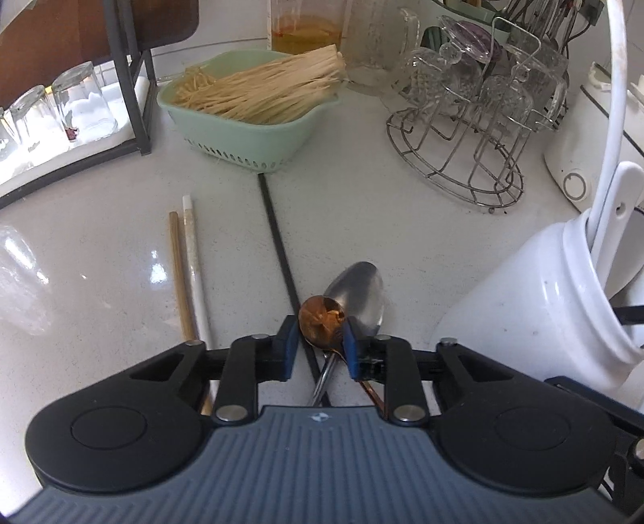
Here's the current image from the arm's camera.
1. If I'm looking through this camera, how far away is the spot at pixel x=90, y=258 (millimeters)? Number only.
179
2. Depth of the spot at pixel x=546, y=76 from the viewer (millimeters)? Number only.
240
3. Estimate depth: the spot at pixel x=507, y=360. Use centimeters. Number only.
9.4
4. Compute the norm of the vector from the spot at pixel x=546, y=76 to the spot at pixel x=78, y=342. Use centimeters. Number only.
52.7
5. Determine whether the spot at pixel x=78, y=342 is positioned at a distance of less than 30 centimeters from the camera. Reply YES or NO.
YES
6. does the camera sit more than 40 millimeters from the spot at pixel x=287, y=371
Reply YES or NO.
YES
